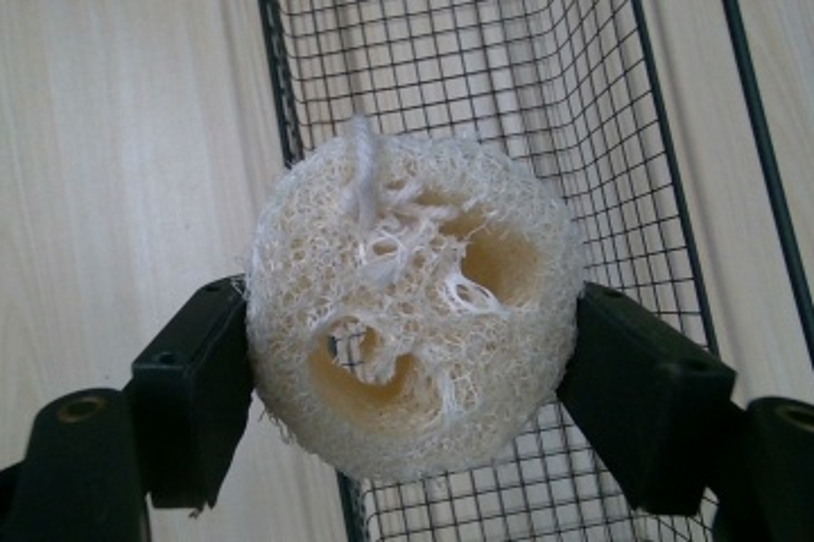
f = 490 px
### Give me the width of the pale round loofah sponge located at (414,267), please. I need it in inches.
2.0 in.

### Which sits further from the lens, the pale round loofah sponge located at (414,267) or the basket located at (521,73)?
The basket.

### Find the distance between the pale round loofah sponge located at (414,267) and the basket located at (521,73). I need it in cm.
23.8 cm.

